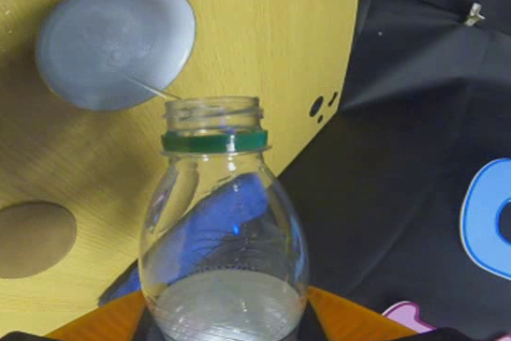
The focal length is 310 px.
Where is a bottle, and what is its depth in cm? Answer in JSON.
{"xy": [224, 264], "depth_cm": 9.1}
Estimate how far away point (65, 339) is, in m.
0.09
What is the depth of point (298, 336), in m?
0.12
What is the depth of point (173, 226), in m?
0.09
